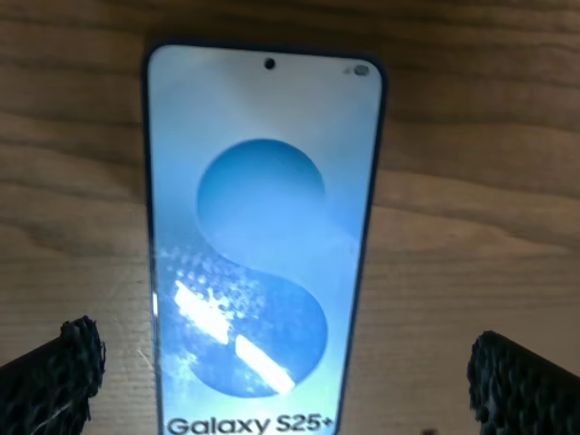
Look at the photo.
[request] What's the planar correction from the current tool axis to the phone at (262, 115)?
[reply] It's 0.006 meters left and 0.047 meters up.
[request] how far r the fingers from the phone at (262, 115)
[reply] 0.071 meters in a straight line.
